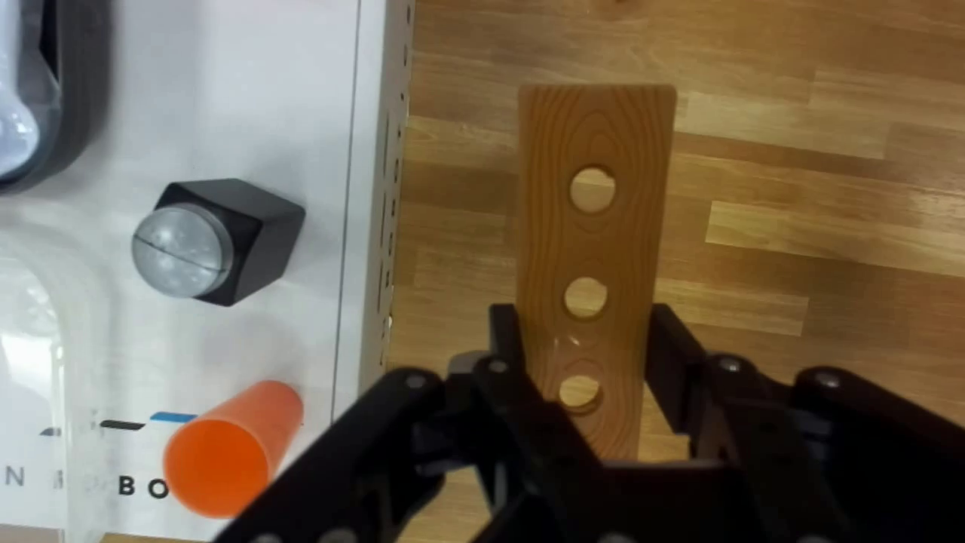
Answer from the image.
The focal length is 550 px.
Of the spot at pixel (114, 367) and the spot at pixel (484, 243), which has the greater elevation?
the spot at pixel (114, 367)

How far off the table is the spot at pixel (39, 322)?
about 11.7 cm

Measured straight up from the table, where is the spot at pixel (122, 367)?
about 11.1 cm

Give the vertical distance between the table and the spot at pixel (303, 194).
about 10.8 cm

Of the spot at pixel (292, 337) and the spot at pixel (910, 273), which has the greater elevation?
the spot at pixel (292, 337)

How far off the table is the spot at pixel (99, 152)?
about 10.8 cm

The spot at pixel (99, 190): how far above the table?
about 10.8 cm

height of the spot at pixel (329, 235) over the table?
about 10.7 cm

